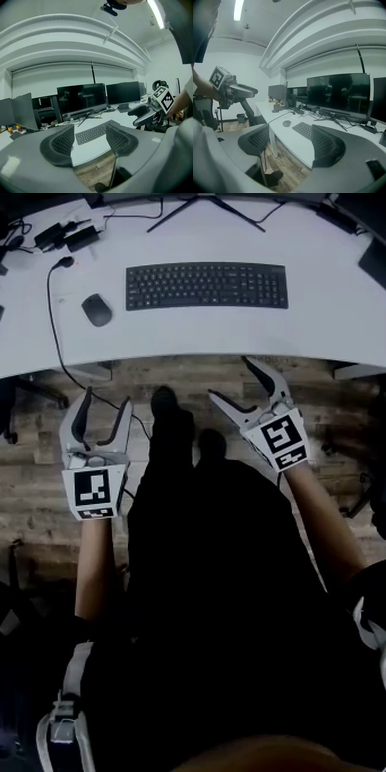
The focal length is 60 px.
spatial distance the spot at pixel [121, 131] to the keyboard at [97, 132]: 0.456 meters
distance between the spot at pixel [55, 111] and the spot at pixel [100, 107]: 0.815 meters
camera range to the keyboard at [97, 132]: 0.449 meters
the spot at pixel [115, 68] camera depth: 1.557 meters
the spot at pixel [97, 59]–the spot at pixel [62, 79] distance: 0.836 meters
